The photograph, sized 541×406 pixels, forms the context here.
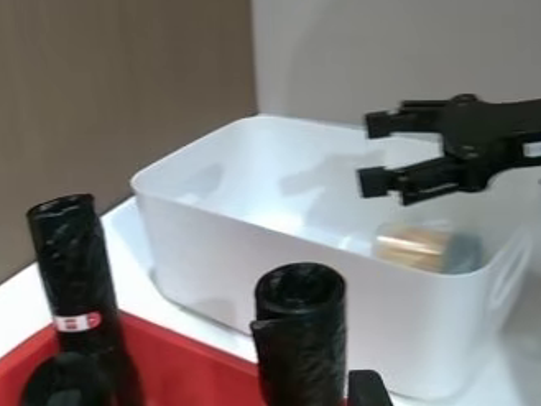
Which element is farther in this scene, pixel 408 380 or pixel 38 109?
pixel 38 109

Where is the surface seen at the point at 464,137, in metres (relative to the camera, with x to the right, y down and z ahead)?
(0.118, -0.041, 0.414)

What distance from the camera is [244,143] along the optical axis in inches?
26.24

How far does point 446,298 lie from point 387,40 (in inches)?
21.92

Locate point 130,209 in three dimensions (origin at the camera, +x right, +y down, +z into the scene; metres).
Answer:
(-0.165, 0.008, 0.751)

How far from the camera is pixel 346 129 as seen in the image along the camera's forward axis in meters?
0.627

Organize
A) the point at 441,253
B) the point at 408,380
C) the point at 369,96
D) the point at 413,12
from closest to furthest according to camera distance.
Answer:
the point at 408,380 < the point at 441,253 < the point at 413,12 < the point at 369,96

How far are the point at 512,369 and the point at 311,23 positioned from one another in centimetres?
58.1

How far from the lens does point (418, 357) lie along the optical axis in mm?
447

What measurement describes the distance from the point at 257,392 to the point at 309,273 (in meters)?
0.115

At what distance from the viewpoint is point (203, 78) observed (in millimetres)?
879

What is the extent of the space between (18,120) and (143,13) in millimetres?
221

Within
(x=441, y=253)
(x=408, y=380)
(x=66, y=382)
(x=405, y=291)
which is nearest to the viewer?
(x=66, y=382)

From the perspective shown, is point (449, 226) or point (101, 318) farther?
point (449, 226)

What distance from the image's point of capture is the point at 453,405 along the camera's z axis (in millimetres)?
470

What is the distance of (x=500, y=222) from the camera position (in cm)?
59.3

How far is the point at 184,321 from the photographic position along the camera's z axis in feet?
1.834

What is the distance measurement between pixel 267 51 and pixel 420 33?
0.741ft

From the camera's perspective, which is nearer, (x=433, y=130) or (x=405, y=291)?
(x=405, y=291)

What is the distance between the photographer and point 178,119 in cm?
84.6

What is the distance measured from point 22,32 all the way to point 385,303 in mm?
417

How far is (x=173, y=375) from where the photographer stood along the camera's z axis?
0.436 m

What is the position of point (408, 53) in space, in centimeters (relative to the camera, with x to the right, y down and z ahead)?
(18.2, -20.0, 89.0)
